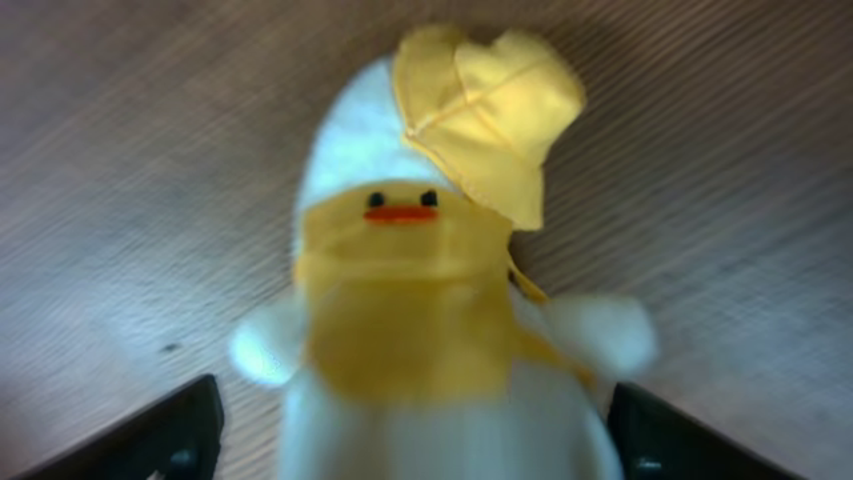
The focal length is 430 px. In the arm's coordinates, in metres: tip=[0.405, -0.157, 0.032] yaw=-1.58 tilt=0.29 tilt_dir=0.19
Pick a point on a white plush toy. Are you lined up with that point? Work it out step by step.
White plush toy: pixel (448, 100)
Going straight down, the gripper lands at: (431, 324)
Gap right in the image ≈ 0.004 m
Gap up in the image ≈ 0.065 m
Image right, in the arm's axes = (cos(yaw), sin(yaw)) = (cos(-1.58), sin(-1.58)) = (-0.009, -1.000)
Image up, in the arm's axes = (-sin(yaw), cos(yaw)) = (1.000, -0.009)
Move = gap right * image right + gap up * image up = 0.004 * (-0.009, -1.000) + 0.065 * (1.000, -0.009) = (0.065, -0.005) m
Target = tip + move = (0.405, -0.157) + (0.065, -0.005) = (0.470, -0.162) m
Distance to move = sqrt(0.065^2 + (-0.005)^2) = 0.065 m
Lined up (within 0.02 m)? 0.065 >= 0.02, so no
